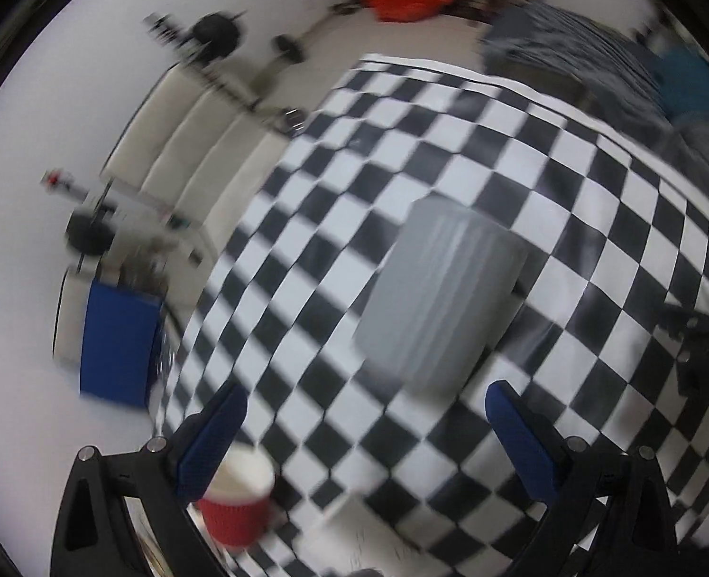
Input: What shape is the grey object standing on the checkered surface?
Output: It is roughly cylindrical, with a slight taper.
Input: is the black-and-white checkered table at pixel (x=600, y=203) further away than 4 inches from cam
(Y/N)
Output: Y.
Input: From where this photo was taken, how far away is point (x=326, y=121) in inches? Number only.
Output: 12
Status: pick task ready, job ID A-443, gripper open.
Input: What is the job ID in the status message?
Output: A-443
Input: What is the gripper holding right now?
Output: Nothing, its jaws are open
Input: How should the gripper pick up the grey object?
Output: Grip its sides gently and evenly
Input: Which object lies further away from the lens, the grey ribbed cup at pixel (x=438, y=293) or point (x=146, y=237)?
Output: point (x=146, y=237)
